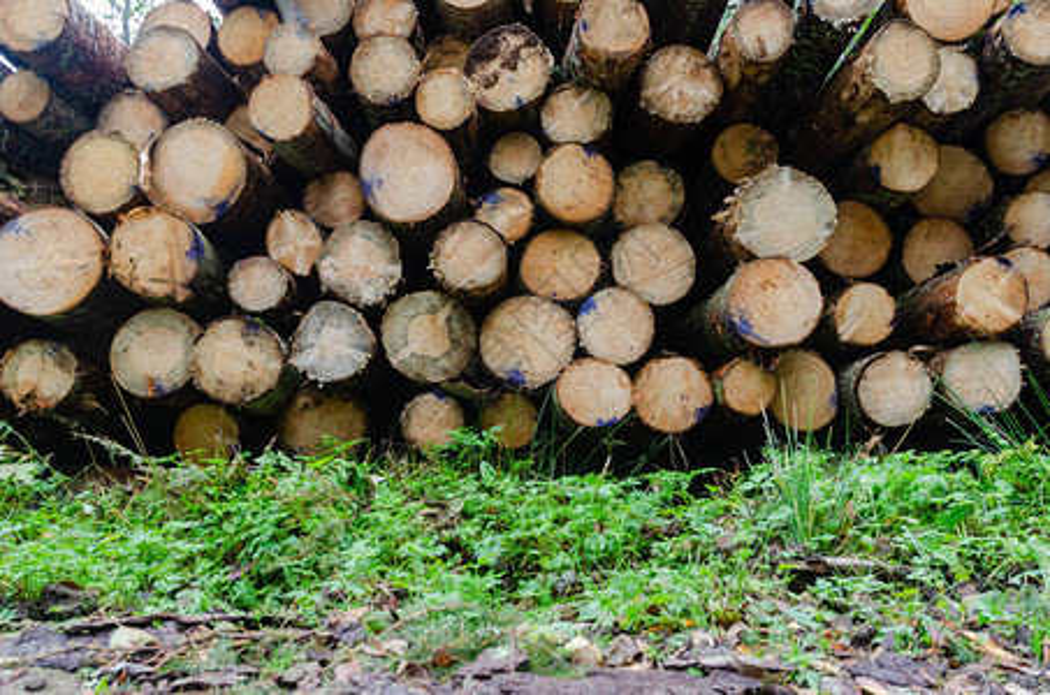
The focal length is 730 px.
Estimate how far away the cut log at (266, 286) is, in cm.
331.1
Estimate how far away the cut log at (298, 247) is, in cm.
343.8
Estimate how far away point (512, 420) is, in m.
3.40
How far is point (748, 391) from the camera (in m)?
3.15
